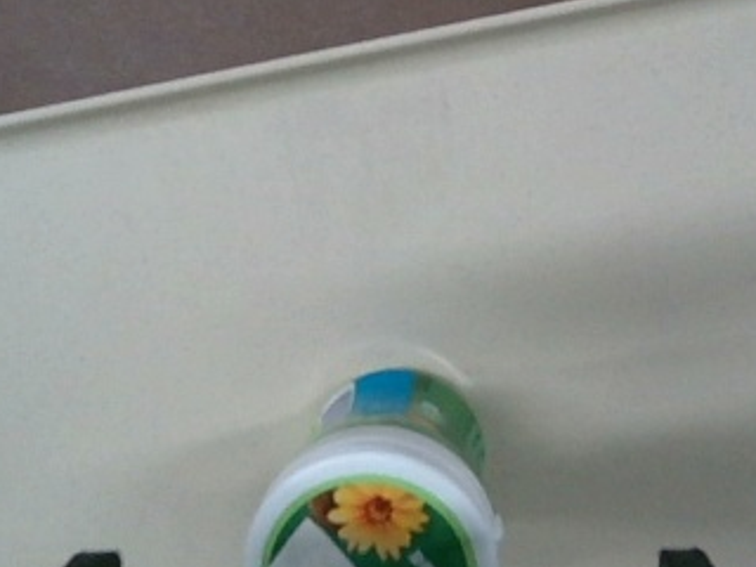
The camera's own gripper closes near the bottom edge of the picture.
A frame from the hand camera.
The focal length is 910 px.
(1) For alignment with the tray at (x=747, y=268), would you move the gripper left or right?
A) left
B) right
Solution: B) right
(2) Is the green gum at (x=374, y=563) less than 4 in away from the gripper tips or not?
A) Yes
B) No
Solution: A) Yes
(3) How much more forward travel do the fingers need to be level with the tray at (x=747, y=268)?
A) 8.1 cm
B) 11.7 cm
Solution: B) 11.7 cm
